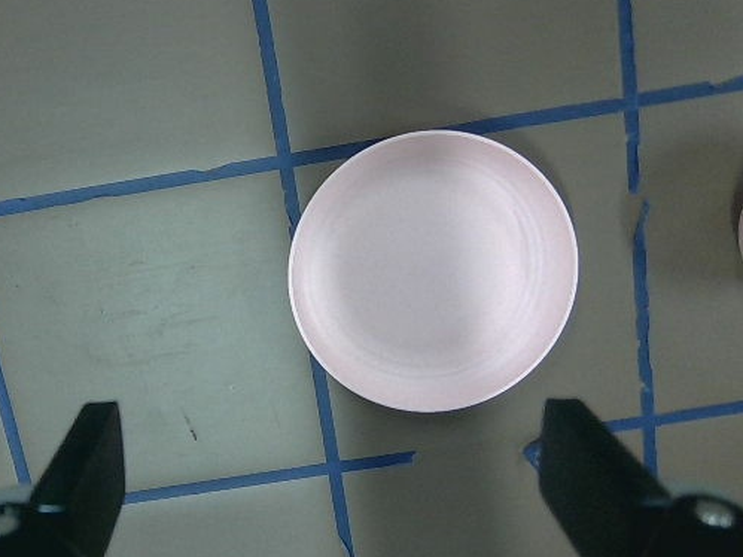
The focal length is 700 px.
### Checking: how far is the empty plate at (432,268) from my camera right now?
The depth is 20 in.

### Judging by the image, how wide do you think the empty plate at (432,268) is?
Something like 8 in.

